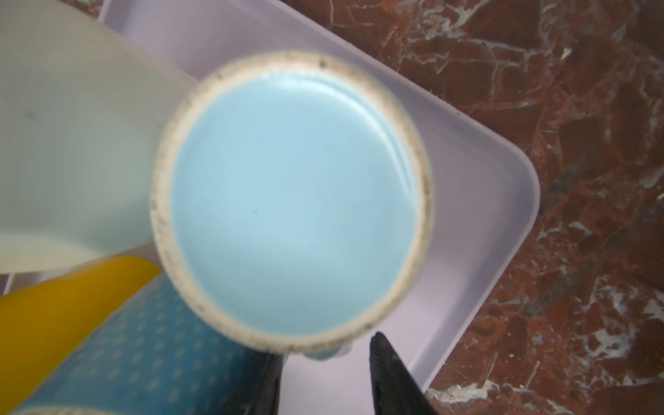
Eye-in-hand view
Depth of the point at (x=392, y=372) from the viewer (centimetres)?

That's 7.0 cm.

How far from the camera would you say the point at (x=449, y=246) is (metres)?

The point at (x=449, y=246) sits about 0.149 m away.

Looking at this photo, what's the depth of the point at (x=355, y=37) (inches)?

The camera is 5.5 in from the point at (x=355, y=37).

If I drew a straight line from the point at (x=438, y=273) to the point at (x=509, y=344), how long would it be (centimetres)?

Looks like 7.1 cm.

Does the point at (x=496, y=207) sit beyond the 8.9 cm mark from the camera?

Yes.

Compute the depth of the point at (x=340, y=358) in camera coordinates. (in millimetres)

163 mm from the camera.

